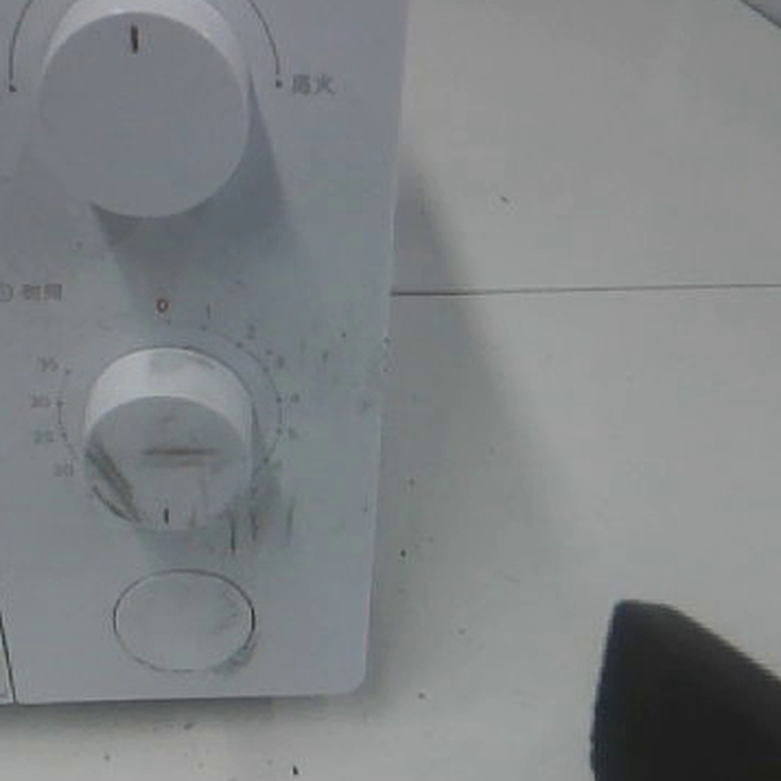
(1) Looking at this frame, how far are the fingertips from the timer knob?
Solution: About 11.1 centimetres.
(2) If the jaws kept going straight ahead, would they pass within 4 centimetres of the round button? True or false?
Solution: False.
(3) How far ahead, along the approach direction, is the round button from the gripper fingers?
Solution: About 13.8 centimetres.
